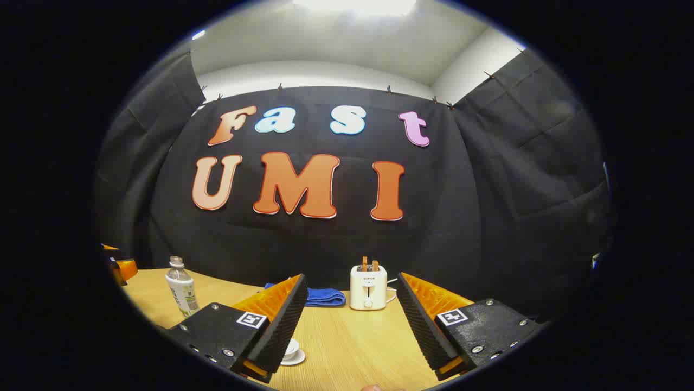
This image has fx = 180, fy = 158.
Depth of the folded blue cloth at (x=323, y=296) from the viewer?
1: 14.0 centimetres 2: 22.1 centimetres 3: 35.0 centimetres 4: 55.4 centimetres
=> 4: 55.4 centimetres
Find the real distance, not the image one, between the surface at (x=307, y=149) and the folded blue cloth at (x=323, y=296).
1: 165.8 centimetres 2: 75.7 centimetres
=> 2: 75.7 centimetres
What depth does the camera see the surface at (x=307, y=149) at?
1: 82.9 centimetres 2: 128.8 centimetres 3: 200.3 centimetres 4: 53.3 centimetres
=> 1: 82.9 centimetres
If you stretched a string from the surface at (x=361, y=126) straight to the surface at (x=277, y=145), how long would it be?
1: 75.1 centimetres 2: 50.0 centimetres
=> 2: 50.0 centimetres
Where along the depth axis is the surface at (x=483, y=228), counting from the camera?
1: 25.4 centimetres 2: 42.5 centimetres 3: 71.0 centimetres
=> 3: 71.0 centimetres
Estimate depth: the surface at (x=277, y=145).
1: 32.8 centimetres 2: 119.9 centimetres 3: 50.5 centimetres 4: 77.9 centimetres
=> 4: 77.9 centimetres
what is distance of the surface at (x=405, y=111) to the camera
1: 53.1 centimetres 2: 110.2 centimetres
=> 2: 110.2 centimetres
